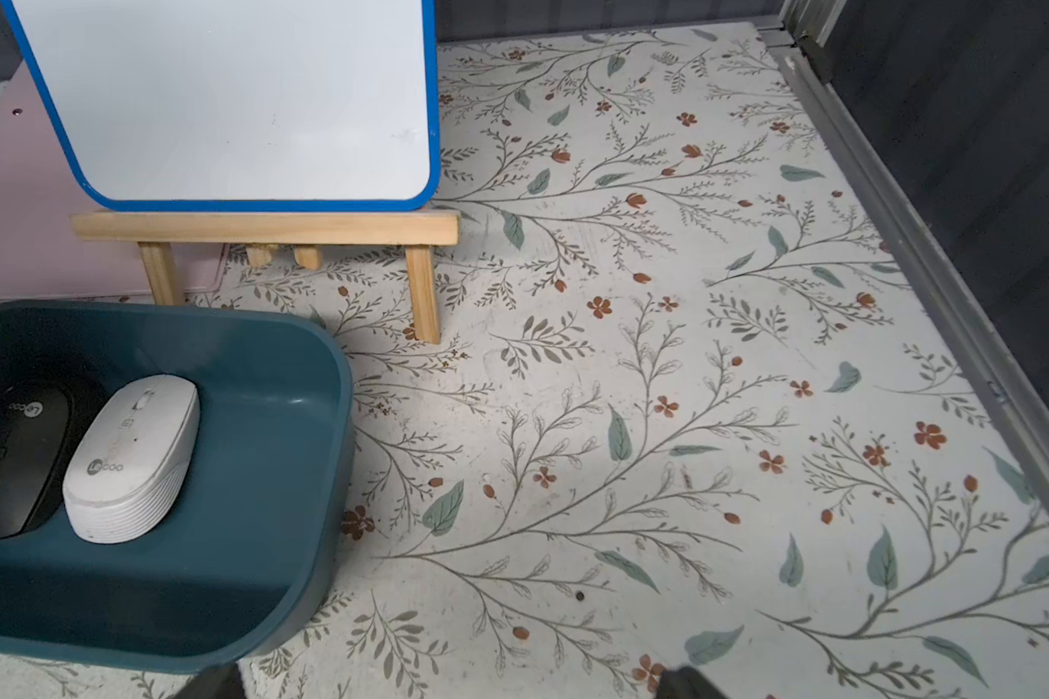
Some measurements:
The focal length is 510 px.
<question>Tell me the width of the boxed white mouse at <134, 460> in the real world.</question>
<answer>Around 60 mm, I'd say.</answer>
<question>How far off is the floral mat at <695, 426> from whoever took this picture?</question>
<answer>I'd estimate 309 mm.</answer>
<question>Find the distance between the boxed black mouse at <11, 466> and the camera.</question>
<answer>The depth is 284 mm.</answer>
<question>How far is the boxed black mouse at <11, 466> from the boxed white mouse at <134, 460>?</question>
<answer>Just about 71 mm.</answer>
